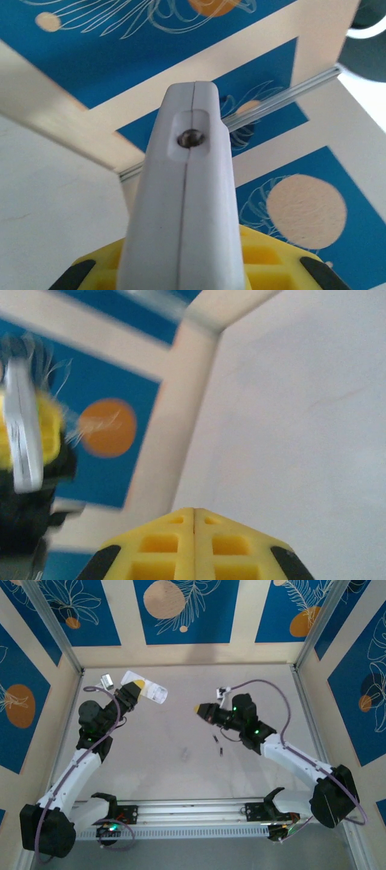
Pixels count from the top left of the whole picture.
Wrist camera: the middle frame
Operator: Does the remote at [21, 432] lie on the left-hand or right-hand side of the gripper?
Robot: left
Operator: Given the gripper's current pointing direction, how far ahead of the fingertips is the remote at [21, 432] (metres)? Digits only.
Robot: 0.105
